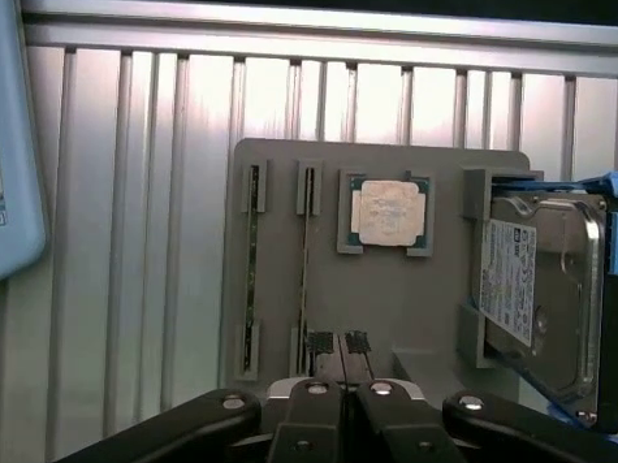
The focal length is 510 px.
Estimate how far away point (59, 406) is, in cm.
35.6
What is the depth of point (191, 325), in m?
0.357
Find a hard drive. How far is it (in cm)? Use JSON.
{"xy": [550, 301], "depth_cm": 24.4}
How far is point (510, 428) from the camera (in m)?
0.092
